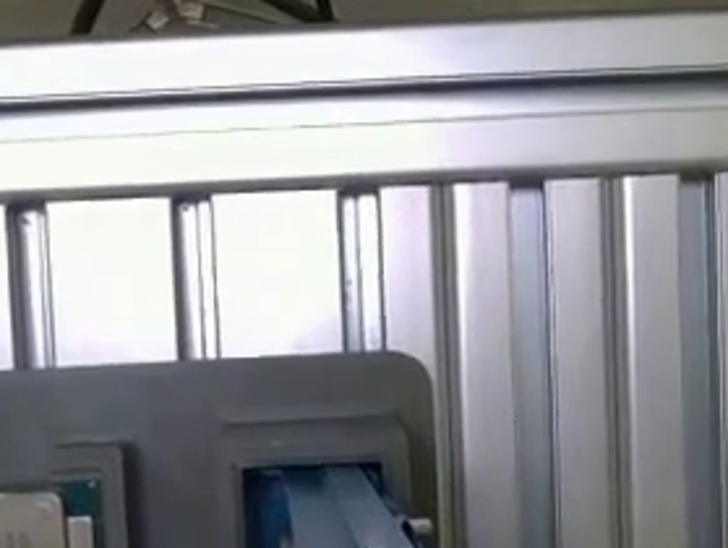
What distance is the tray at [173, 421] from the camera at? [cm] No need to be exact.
23 centimeters
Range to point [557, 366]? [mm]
254 millimeters
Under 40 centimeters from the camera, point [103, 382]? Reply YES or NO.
YES
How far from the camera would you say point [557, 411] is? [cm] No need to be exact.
25 centimeters
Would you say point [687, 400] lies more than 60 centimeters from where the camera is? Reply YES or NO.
NO
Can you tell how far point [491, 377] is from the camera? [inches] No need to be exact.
10 inches
